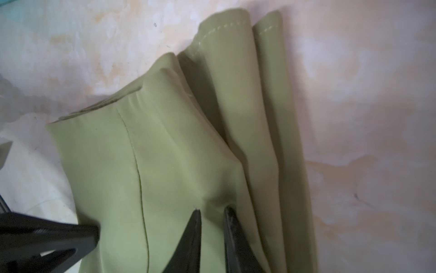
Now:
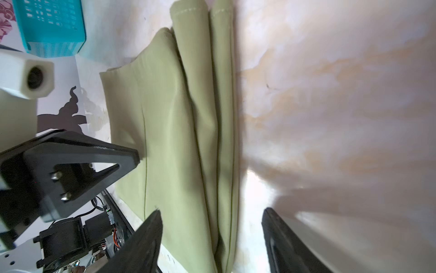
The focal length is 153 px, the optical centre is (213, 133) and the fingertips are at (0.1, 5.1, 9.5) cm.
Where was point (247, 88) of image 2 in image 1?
[321, 185]
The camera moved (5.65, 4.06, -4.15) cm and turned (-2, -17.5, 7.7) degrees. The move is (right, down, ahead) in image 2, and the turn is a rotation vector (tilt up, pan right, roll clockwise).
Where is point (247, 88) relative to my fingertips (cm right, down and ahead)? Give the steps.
Match in image 1: (321, 185)
Lens distortion: small
Without the rotation = (321, 185) rotated by (2, 17.5, -7.7) degrees = (421, 173)
Shift in x = 421 - 247 = 174 px
Pixels from centre = 421 - 213 = 208 px
Depth = (focal length · move right - pixels from centre · move ahead) / shift = (153 · 5.65 - 208 · (-4.15)) / 174 = (864.45 - (-863.2)) / 174 = 1727.65 / 174 = 9.9 cm
Right of the camera ≈ 2.2 cm
Down from the camera ≈ -2.7 cm
Offset = (right, down, depth) - fingertips = (2.2, -2.7, 9.9) - (0.1, 5.1, 9.5) = (2.1, -7.8, 0.4) cm
Between the fingers? no
